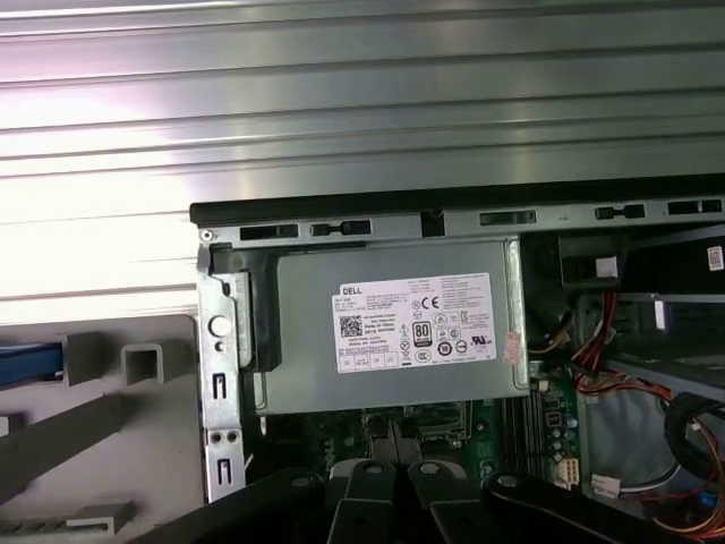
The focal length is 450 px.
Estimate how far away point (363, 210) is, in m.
0.206
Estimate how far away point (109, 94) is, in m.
0.374
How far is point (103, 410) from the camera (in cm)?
33.5
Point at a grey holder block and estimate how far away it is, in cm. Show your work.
Pixel: (164, 362)
Edge pixels: (121, 366), (191, 359)
Span in pixels = √((191 − 121)² + (366 − 359)²) = 70 px
Physical span ≈ 5.4 cm
Distance from the camera = focal length × physical span ÷ span in pixels = 450 × 5.4 ÷ 70 = 34.7 cm
